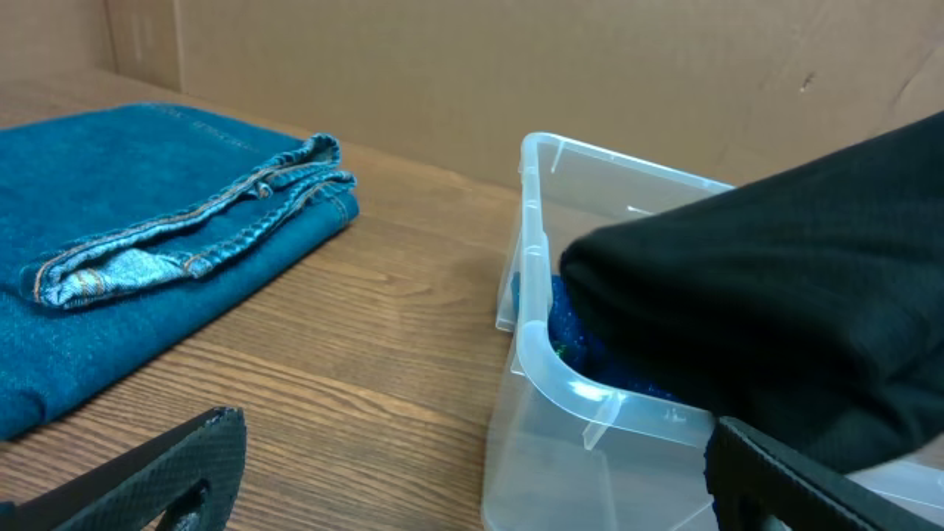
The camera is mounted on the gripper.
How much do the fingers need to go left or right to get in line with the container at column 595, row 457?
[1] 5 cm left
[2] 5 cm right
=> [2]
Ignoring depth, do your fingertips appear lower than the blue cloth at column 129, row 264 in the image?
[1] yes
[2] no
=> [1]
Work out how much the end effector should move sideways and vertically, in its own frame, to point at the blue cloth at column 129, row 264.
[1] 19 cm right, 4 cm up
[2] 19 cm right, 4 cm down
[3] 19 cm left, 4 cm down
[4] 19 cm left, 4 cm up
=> [3]
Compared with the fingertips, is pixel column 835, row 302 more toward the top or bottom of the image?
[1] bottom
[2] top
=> [2]
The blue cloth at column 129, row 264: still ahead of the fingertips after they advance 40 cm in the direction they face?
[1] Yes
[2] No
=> [2]
